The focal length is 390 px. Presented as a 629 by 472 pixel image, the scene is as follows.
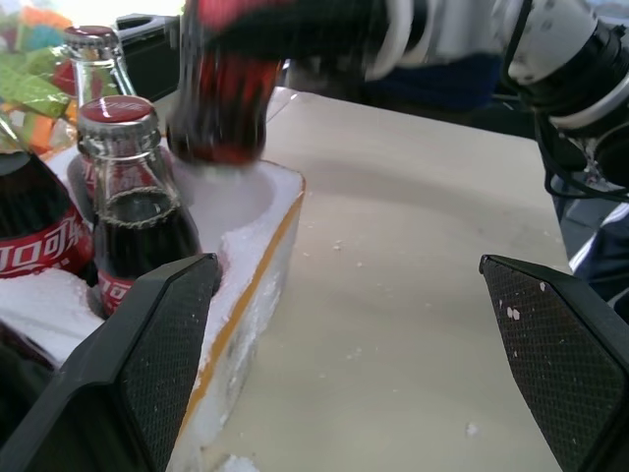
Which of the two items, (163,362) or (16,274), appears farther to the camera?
(16,274)

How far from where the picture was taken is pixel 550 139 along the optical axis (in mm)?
311

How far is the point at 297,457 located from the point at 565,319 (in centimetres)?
19.8

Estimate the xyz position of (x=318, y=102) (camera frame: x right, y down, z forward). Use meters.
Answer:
(0.010, -0.237, 0.687)

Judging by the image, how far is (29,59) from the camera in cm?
42.9

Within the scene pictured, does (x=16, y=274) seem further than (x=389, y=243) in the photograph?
No

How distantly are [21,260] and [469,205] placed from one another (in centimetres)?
42.3

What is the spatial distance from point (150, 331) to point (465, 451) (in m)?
0.236

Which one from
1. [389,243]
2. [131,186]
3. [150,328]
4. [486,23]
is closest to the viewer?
[150,328]

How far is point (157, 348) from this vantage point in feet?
0.219

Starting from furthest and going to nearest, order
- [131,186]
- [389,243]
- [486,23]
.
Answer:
[389,243], [486,23], [131,186]

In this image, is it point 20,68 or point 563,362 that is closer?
point 563,362

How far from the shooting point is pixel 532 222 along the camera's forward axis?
1.441 ft

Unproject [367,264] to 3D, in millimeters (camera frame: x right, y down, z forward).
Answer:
(48, 24, 354)

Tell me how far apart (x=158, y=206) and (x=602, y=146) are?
0.981 feet

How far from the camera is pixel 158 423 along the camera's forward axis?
2.59 inches

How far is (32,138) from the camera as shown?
1.364 ft

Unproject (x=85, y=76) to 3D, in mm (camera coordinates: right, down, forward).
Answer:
(-131, -93, 223)

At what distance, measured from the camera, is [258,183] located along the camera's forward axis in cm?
26.7

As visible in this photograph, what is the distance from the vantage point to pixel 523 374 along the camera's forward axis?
3.24 inches

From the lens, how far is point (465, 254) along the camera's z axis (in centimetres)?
38.4

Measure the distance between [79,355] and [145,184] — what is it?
11.7 cm

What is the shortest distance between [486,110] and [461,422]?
0.701 m
